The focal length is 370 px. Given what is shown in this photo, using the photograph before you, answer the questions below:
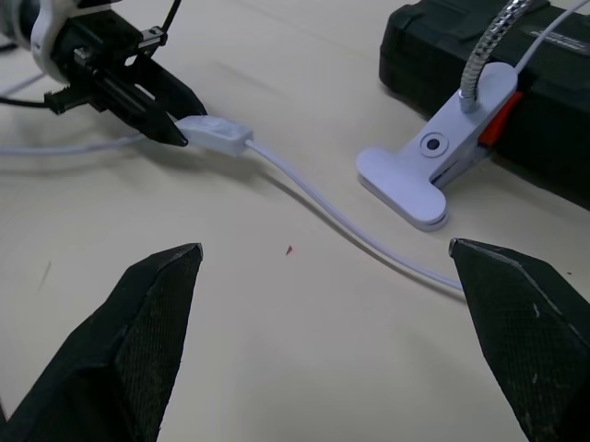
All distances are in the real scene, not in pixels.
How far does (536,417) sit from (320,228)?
0.181 meters

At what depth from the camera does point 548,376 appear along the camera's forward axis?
6.3 centimetres

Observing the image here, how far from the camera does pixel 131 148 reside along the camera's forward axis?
300mm

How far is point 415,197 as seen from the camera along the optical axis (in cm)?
23.5

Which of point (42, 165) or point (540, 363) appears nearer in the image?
point (540, 363)

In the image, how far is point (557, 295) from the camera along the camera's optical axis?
0.065 metres

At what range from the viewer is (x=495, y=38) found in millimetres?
181

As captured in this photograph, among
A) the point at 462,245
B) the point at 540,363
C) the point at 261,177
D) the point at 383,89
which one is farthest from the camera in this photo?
the point at 383,89

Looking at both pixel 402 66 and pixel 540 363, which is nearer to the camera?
pixel 540 363

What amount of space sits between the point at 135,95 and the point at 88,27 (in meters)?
0.055

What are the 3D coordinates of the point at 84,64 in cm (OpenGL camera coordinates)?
(-13.4, 10.2, -23.3)

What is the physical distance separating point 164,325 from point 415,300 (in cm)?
16.4

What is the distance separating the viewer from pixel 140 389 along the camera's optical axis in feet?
0.209

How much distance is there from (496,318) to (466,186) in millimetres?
202

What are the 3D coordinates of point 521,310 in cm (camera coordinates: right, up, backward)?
(4.5, -1.7, -7.1)

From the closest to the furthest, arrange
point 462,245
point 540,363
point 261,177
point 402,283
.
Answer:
point 540,363, point 462,245, point 402,283, point 261,177

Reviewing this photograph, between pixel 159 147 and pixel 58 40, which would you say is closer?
pixel 58 40

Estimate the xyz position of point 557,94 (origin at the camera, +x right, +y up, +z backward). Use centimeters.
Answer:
(16.0, 7.7, -21.6)

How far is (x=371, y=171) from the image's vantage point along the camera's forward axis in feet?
0.827

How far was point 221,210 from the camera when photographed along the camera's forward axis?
257 mm

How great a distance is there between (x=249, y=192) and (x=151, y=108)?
8.6 centimetres

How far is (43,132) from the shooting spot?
318 millimetres

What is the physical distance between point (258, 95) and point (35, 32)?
0.563ft
